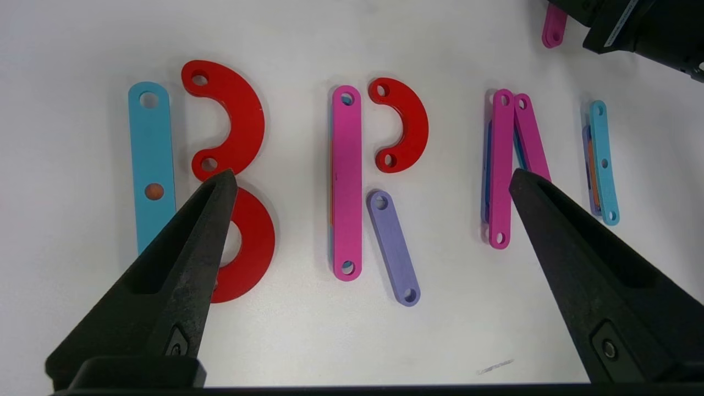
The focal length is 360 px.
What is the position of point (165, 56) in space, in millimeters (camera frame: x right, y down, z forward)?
(-108, -82, 209)

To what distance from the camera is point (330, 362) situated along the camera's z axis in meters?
0.24

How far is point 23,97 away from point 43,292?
0.10m

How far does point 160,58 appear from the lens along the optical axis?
20.7 cm

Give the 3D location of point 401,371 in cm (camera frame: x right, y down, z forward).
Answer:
(4.0, 13.0, 26.1)

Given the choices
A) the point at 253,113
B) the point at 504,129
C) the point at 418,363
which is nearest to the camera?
the point at 253,113

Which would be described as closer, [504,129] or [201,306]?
[201,306]

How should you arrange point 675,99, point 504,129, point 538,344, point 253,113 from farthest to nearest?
point 675,99
point 538,344
point 504,129
point 253,113

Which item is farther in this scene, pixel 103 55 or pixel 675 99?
pixel 675 99

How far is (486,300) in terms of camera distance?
0.29 metres

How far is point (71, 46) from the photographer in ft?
0.63

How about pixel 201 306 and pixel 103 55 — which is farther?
pixel 103 55

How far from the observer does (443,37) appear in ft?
0.93

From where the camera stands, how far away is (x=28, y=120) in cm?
18.4

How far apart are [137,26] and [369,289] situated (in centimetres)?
22.0

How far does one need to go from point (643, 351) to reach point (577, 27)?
37.7 cm

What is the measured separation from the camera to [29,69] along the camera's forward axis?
0.18 m

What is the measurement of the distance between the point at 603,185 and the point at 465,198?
156 mm

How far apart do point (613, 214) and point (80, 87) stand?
0.44 metres

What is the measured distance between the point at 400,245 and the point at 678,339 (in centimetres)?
19.4

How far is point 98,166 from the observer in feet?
0.64

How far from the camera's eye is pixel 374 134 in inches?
10.16

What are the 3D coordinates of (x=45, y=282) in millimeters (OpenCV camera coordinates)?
(-159, 46, 185)
